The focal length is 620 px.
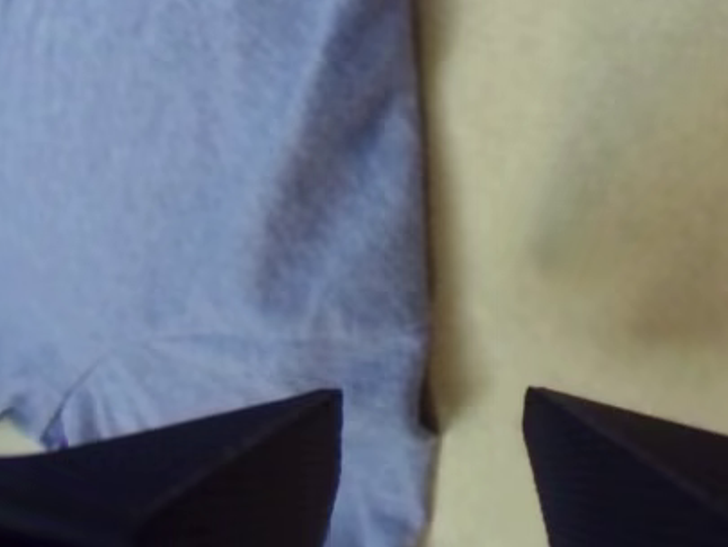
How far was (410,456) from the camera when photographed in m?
0.15

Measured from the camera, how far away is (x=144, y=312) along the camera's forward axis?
202 mm

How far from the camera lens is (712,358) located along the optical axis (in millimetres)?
110

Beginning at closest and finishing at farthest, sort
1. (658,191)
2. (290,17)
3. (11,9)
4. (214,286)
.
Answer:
(658,191) → (290,17) → (214,286) → (11,9)

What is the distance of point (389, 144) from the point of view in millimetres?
134

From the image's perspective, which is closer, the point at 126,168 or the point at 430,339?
the point at 430,339

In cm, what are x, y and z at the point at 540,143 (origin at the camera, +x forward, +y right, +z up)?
(11.8, 3.5, 2.6)

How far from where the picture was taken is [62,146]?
0.688 feet

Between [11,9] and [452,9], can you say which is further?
[11,9]

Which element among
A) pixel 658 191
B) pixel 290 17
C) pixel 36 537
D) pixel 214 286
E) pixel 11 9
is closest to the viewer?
pixel 36 537

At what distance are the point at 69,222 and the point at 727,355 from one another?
0.22 meters

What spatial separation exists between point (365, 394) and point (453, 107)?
74 mm

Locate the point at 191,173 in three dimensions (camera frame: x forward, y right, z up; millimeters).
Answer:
(173, -51, 28)

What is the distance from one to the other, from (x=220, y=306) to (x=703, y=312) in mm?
130

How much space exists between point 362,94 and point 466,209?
0.03 metres

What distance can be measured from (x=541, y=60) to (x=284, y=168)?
0.07m

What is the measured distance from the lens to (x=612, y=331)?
0.394 feet

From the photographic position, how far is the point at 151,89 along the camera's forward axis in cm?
17.5

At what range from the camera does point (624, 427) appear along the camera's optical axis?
71 mm

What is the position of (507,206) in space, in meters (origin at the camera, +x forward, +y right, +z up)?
(0.126, 0.030, 0.014)

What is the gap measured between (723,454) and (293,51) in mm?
127

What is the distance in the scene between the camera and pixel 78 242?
21.6 centimetres

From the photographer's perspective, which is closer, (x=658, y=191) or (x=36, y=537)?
(x=36, y=537)
